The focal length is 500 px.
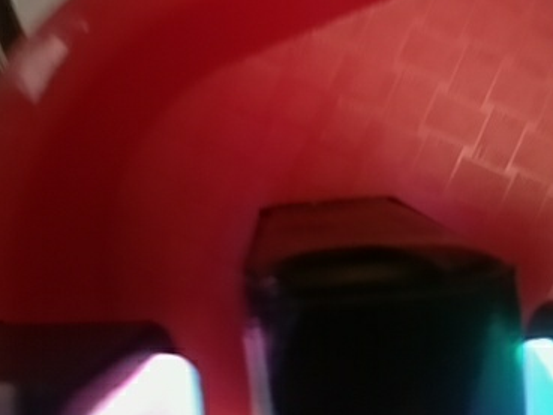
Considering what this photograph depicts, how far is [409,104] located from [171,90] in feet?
0.127

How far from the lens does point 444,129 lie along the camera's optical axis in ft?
0.264

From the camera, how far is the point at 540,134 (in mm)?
79

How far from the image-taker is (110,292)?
89 millimetres

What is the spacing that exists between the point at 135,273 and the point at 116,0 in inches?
1.77

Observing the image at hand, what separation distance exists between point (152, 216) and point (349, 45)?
0.144 feet

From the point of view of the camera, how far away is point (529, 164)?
80 millimetres

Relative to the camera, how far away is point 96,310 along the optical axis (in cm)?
8.8

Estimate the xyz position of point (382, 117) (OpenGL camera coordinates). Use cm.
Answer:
(1.8, 1.5, -8.1)

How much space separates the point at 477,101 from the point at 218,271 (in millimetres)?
53

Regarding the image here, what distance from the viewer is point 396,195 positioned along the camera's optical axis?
83mm

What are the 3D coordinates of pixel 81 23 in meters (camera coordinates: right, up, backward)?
(-0.026, 0.025, -0.067)

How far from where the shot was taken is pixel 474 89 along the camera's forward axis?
3.11 inches

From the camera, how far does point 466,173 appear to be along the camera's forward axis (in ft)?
0.267
